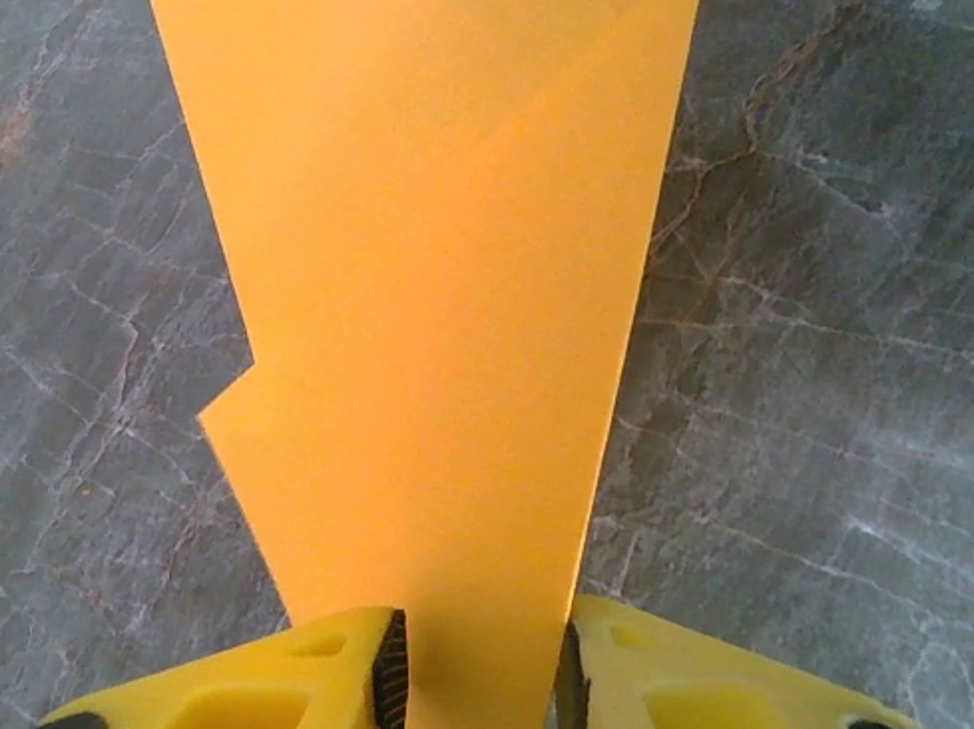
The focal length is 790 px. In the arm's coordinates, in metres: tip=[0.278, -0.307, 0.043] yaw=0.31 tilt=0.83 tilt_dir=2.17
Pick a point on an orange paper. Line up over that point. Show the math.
Orange paper: at (431, 88)
Where the gripper would land: (496, 638)
Error right in the image ≈ -0.006 m
Error up in the image ≈ 0.083 m
Image right, in the arm's axes = (cos(yaw), sin(yaw)) = (cos(0.31), sin(0.31)) = (0.952, 0.305)
Image up, in the arm's axes = (-sin(yaw), cos(yaw)) = (-0.305, 0.952)
Move = error right × image right + error up × image up = -0.006 × (0.952, 0.305) + 0.083 × (-0.305, 0.952) = (-0.031, 0.077) m
New position = tip + move = (0.278, -0.307) + (-0.031, 0.077) = (0.247, -0.230) m
Distance to move = √((-0.031)² + 0.077²) = 0.083 m
Lined up to begin with (within 0.02 m)? 0.083 ≥ 0.02, so no
